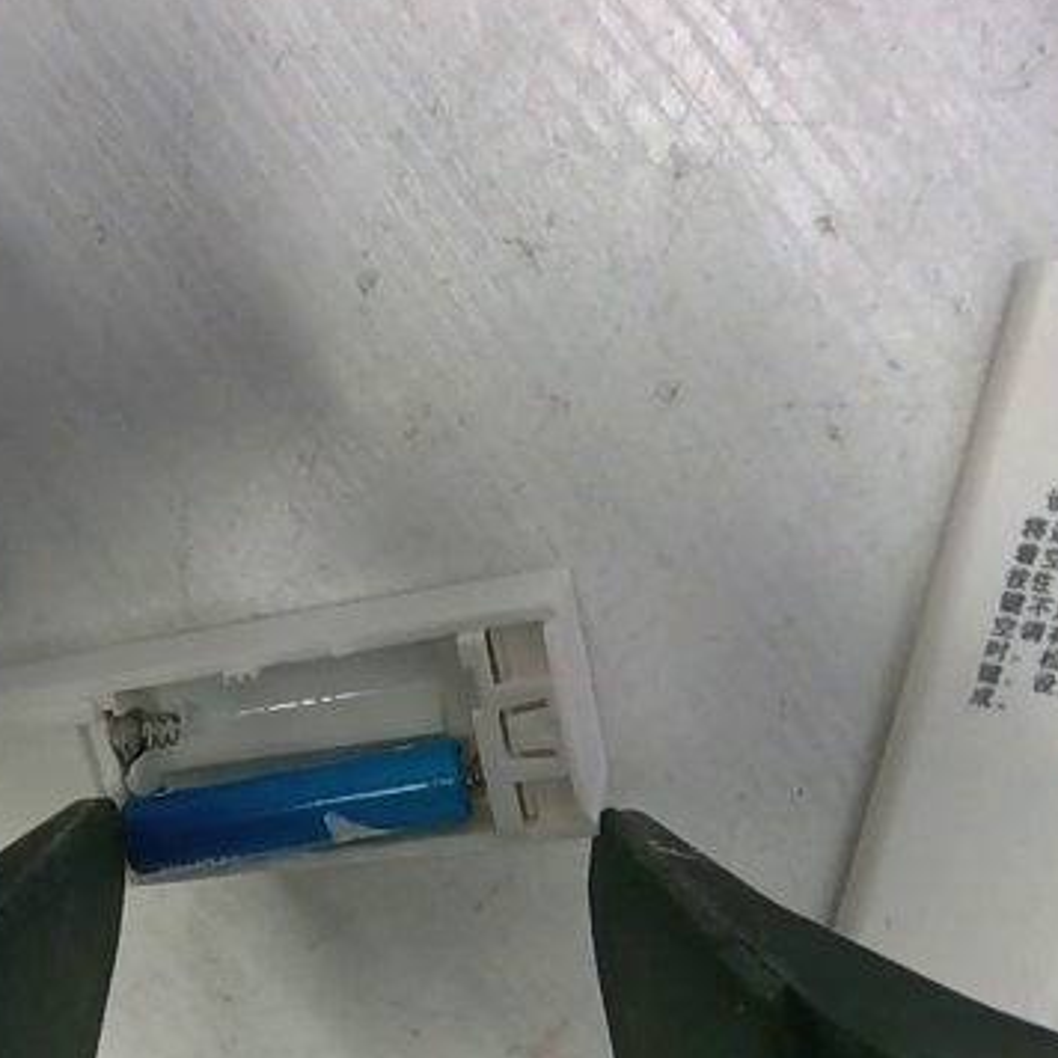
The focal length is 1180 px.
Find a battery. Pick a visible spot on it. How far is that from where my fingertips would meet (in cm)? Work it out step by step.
Where the fingertips would meet: at (353, 836), depth ≈ 14.9 cm
Battery: at (405, 789), depth ≈ 14.1 cm
Ahead = object depth − fingertip depth = 14.1 − 14.9 = -0.8 cm
Right of the fingertips ≈ 0.6 cm
Down from the fingertips ≈ -0.7 cm
Total distance = √(ahead² + right² + down²) = √((-0.8)² + 0.6² + (-0.7)²) = 1.2 cm
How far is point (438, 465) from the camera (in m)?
0.151
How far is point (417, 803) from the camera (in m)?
0.141
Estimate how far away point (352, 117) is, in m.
0.141
